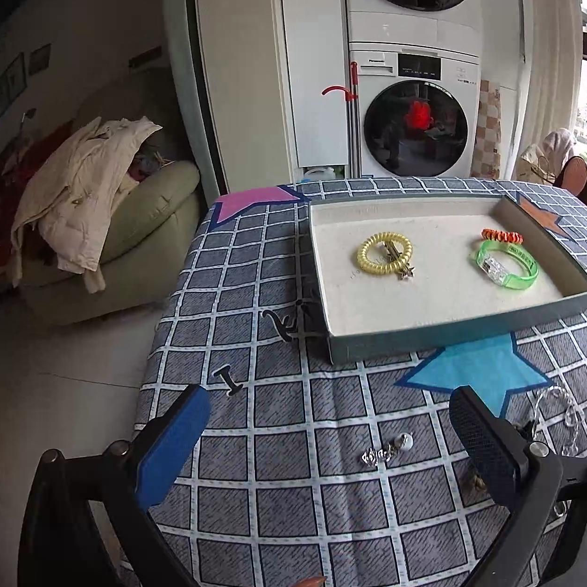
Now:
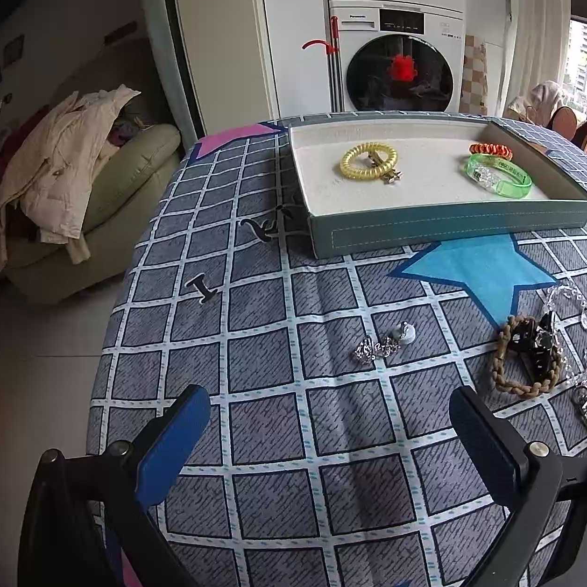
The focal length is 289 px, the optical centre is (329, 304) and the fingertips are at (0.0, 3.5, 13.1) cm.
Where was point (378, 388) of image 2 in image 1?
[378, 486]
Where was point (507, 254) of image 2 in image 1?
[505, 357]
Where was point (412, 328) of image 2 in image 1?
[410, 437]
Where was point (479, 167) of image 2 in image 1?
[489, 258]
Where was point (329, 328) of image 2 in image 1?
[341, 434]
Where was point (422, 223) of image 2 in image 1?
[428, 336]
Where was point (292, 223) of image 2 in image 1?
[311, 323]
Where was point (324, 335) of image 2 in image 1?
[337, 440]
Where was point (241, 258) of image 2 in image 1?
[264, 355]
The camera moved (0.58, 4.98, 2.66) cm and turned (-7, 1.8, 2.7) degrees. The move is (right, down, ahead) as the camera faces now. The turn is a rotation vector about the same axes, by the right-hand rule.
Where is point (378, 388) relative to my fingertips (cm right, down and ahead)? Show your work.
Match in image 1: (378, 486)
Lens distortion: too large to triangulate
Depth by eye ≈ 13.8 cm
Right of the camera ≈ 2.5 cm
Down from the camera ≈ 4.2 cm
Offset = (right, down, depth) - fingertips = (2.5, 4.2, 13.8) - (0.0, 3.5, 13.1) = (2.5, 0.7, 0.7) cm
Between the fingers? maybe
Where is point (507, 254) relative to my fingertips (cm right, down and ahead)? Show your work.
Match in image 1: (505, 357)
Lens distortion: too large to triangulate
Depth by eye ≈ 18.8 cm
Right of the camera ≈ 13.6 cm
Down from the camera ≈ -3.8 cm
Offset = (right, down, depth) - fingertips = (13.6, -3.8, 18.8) - (0.0, 3.5, 13.1) = (13.6, -7.3, 5.7) cm
Between the fingers? no
